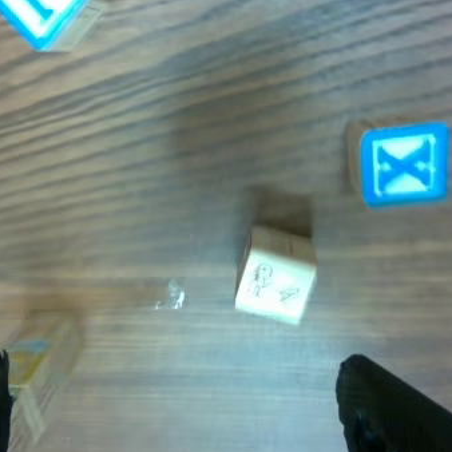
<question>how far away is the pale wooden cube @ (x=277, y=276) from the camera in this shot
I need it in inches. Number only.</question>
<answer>7.4</answer>
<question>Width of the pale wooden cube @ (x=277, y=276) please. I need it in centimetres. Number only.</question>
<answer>3.2</answer>
